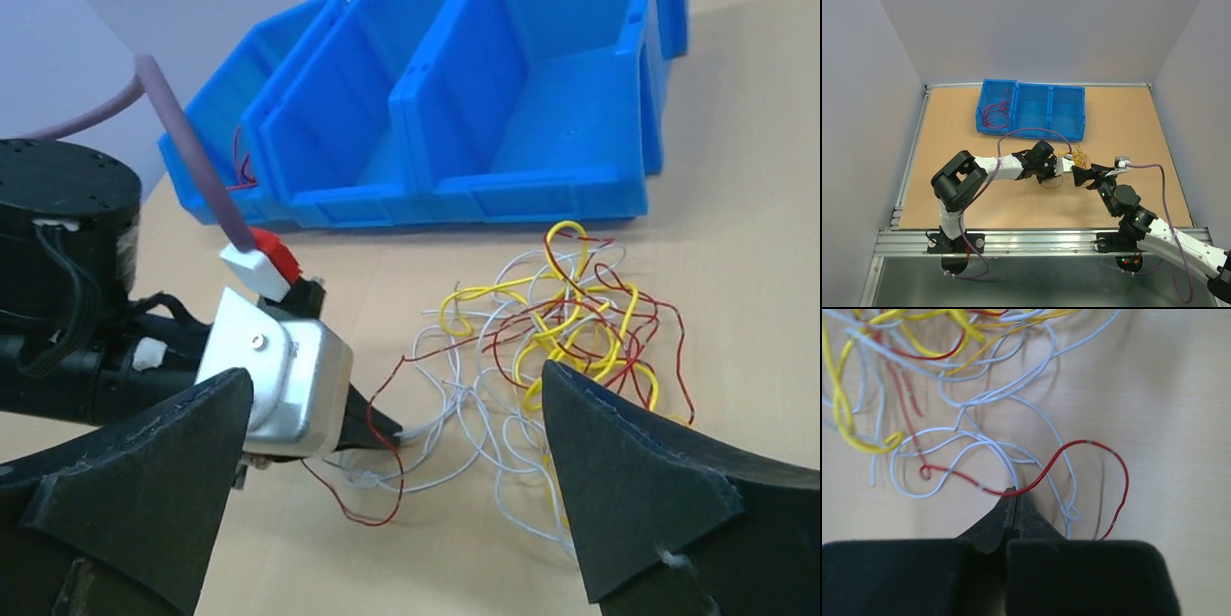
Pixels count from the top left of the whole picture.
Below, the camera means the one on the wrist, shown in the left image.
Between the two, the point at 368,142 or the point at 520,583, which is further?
the point at 368,142

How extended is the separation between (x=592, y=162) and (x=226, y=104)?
1.300 feet

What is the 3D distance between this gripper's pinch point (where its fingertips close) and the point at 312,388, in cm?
3.1

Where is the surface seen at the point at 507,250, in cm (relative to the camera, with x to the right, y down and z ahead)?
(7.0, -4.5, 37.4)

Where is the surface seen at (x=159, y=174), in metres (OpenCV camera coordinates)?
(-0.420, -0.226, 0.834)

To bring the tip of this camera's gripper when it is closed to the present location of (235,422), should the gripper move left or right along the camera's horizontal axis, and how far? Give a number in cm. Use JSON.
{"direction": "left", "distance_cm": 4.2}

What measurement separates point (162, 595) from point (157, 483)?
22 millimetres

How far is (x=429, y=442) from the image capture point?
1.037 ft

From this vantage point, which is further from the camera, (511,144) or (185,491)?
(511,144)

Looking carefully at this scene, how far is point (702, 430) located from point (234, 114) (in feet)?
1.767

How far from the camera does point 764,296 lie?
0.888ft

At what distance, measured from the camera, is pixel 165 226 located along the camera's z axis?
0.682m

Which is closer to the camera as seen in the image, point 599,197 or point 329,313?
point 599,197

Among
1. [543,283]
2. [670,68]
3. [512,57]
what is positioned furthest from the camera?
[512,57]

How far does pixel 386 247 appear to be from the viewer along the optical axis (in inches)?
17.40

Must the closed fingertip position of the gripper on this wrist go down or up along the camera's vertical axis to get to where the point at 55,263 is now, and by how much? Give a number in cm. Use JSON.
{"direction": "up", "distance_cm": 3.6}

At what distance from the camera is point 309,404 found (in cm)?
16.2

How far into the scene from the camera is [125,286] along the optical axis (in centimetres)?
20.6

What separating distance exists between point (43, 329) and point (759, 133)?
1.368ft

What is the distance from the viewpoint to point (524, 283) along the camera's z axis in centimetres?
33.2

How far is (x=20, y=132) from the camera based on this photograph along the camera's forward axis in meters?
0.669

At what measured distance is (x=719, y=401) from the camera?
0.253 metres

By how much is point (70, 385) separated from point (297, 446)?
0.112 m

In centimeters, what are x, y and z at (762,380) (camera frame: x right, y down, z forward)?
(17.4, 3.4, 24.9)

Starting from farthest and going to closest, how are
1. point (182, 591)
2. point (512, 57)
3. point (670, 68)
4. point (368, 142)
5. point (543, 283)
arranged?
1. point (368, 142)
2. point (512, 57)
3. point (670, 68)
4. point (543, 283)
5. point (182, 591)

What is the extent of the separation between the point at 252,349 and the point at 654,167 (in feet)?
0.997

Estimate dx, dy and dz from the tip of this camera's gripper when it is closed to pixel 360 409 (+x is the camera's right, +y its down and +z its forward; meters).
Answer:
(-0.023, 0.035, 0.131)
